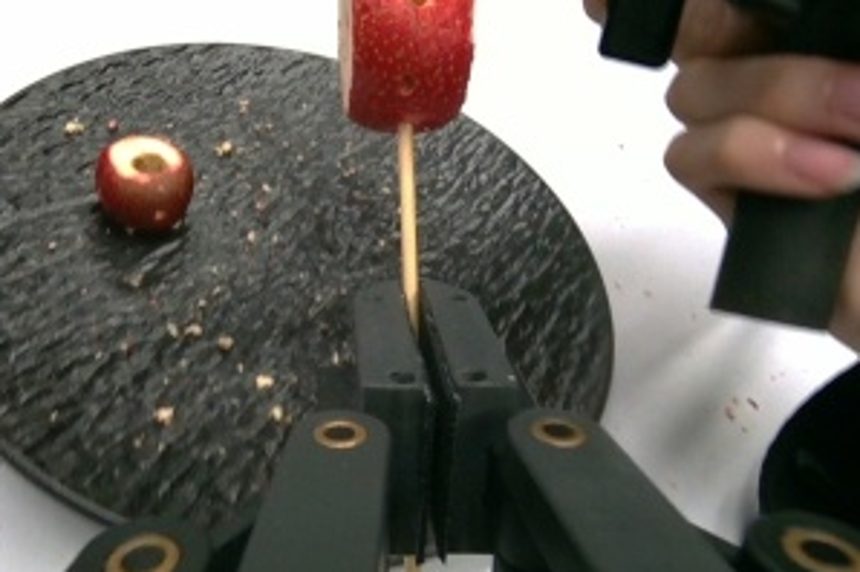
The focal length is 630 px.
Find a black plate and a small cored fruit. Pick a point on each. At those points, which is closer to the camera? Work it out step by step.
Black plate: pixel (21, 342), depth ≈ 15.4 cm
Small cored fruit: pixel (142, 177), depth ≈ 18.5 cm
Depths: 15.4 < 18.5
Closer: black plate
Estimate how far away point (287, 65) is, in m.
0.26
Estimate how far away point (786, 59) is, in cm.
14.0
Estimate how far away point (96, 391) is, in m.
0.15
